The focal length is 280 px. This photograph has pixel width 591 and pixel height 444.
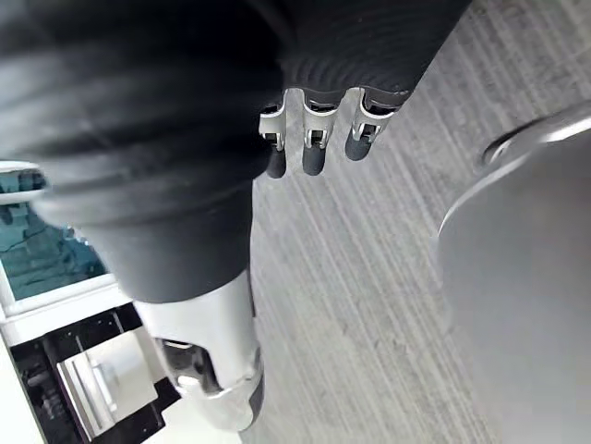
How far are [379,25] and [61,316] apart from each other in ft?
5.517

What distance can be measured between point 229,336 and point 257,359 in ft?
0.056

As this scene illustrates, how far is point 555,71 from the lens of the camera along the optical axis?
422mm

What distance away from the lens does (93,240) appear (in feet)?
0.207

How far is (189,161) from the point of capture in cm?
5.6

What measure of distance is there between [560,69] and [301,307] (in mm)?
835

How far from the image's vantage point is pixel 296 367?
1061 mm

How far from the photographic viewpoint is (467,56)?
0.494 m

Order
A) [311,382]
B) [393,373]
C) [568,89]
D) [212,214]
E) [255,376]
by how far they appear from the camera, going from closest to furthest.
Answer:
[212,214] → [255,376] → [568,89] → [393,373] → [311,382]

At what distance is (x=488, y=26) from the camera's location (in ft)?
1.524

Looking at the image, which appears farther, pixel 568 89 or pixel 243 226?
pixel 568 89

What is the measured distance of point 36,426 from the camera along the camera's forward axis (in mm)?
1046

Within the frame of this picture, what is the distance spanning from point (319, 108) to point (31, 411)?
1568mm

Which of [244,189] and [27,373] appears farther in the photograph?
[27,373]

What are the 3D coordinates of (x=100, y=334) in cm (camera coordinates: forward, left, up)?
(108.3, 72.9, -40.0)

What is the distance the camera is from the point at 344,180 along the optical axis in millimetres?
725

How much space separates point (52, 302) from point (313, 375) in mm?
1256

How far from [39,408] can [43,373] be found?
5.05 inches

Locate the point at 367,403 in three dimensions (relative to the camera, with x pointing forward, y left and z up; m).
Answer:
(0.861, -0.245, -0.533)

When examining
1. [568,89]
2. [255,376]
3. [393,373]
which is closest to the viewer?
[255,376]

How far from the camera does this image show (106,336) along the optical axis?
109.3cm

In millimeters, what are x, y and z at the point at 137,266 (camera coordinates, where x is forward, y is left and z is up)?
(65, 35, -8)

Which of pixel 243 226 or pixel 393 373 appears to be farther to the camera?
pixel 393 373
